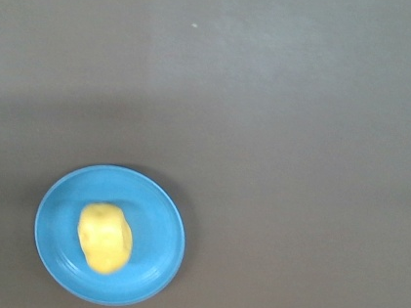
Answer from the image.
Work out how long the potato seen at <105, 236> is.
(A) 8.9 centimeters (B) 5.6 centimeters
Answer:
(A)
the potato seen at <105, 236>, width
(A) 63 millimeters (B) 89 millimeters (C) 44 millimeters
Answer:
(A)
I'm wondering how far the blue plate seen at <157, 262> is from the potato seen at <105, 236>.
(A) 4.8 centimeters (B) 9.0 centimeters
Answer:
(B)
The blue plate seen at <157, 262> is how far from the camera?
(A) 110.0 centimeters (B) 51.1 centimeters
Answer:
(B)
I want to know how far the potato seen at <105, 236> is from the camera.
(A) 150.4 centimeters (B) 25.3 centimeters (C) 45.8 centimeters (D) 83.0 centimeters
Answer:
(C)
